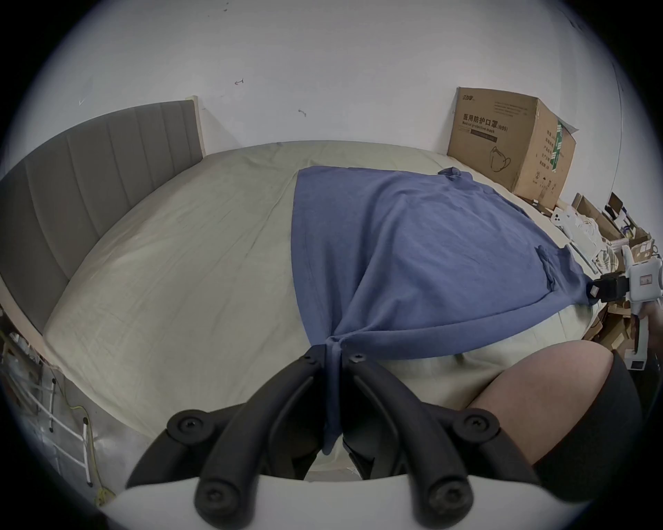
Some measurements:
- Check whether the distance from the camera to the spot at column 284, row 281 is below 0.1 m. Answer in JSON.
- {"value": false}
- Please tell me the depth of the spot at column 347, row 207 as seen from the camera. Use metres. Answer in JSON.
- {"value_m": 0.302}
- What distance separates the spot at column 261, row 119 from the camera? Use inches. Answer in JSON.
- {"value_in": 32.6}
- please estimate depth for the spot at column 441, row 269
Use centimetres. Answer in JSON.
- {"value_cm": 20.4}
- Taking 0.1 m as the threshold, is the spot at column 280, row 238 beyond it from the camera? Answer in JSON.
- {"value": true}
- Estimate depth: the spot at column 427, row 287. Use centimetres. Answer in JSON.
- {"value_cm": 18.4}
